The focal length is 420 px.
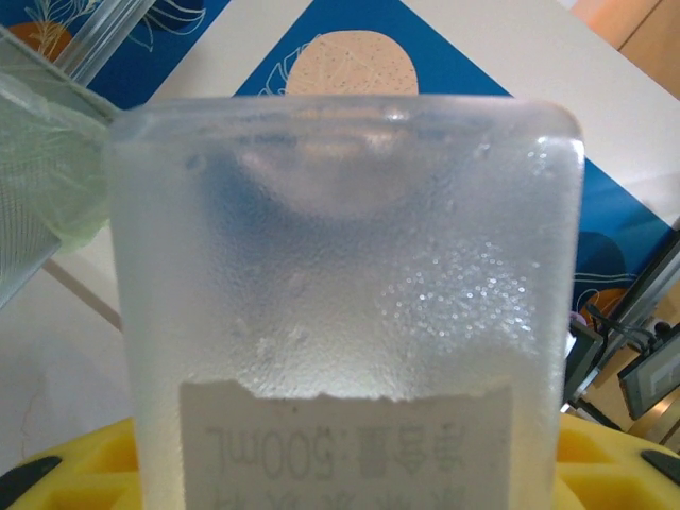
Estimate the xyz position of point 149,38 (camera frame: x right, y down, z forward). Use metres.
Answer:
(-0.338, -0.381, 0.731)

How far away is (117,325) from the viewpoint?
69.4 cm

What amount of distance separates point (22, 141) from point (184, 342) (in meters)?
0.272

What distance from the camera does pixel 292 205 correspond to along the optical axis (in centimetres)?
3.9

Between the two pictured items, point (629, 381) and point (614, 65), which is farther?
point (614, 65)

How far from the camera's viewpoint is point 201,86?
2.418ft

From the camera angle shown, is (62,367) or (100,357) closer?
(62,367)

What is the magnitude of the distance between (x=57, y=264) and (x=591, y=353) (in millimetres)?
827

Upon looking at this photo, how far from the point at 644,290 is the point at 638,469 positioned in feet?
2.065

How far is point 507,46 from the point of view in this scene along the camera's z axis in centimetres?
56.7

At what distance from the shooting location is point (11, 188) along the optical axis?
0.850ft

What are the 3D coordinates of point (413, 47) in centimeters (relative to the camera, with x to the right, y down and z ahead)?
(10.6, -30.0, 60.2)

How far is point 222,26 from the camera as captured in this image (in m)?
0.732

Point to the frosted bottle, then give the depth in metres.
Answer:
(340,266), 0.039 metres

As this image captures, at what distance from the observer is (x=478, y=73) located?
57.6 cm

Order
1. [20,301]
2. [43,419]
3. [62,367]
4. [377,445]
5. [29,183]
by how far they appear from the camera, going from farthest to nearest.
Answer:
[20,301] > [62,367] > [43,419] > [29,183] > [377,445]

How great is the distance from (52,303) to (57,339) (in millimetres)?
83

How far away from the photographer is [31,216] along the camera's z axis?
283mm
